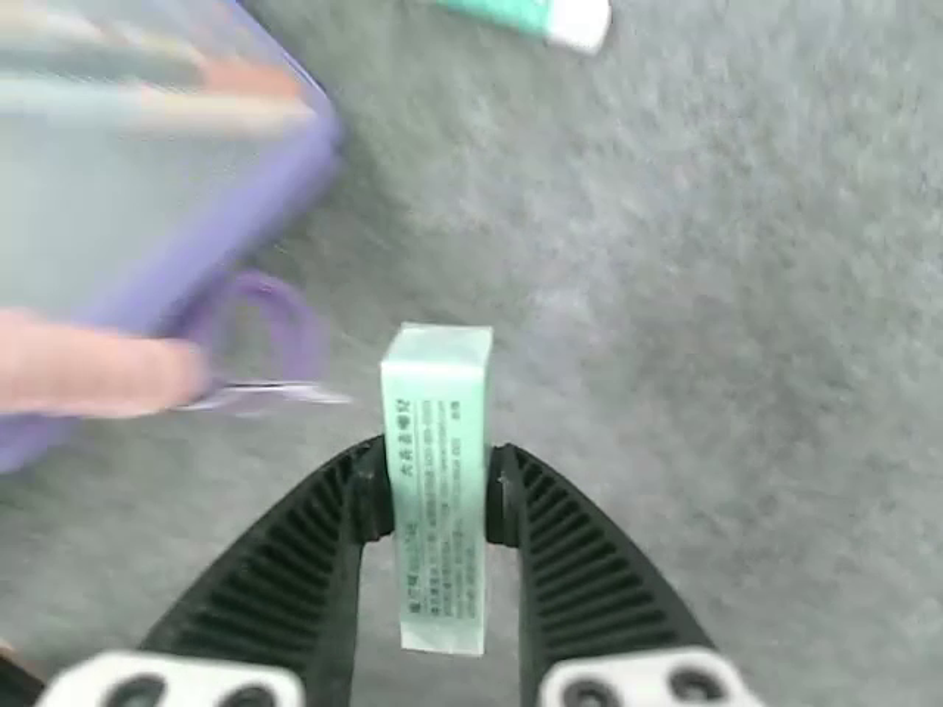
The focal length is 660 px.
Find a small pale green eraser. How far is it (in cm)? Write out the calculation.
Pixel: (438, 389)
Opposite edges: (390, 488), (485, 490)
Size in pixels = √((485 - 390)² + (490 - 488)²) = 95 px
Actual size ≈ 1.6 cm
Depth = focal length · actual size / size in pixels = 660 · 1.6 / 95 = 11.1 cm
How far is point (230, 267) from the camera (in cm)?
26.6
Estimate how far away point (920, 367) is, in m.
0.302
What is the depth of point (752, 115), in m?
0.287
